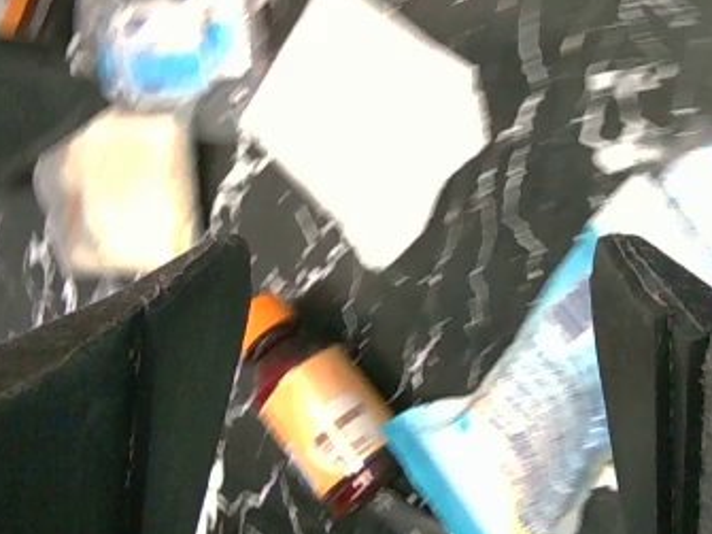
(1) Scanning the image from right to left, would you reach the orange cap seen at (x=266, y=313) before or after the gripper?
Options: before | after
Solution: after
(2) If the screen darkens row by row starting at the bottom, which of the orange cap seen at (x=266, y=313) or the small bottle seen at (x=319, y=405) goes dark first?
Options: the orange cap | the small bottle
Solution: the small bottle
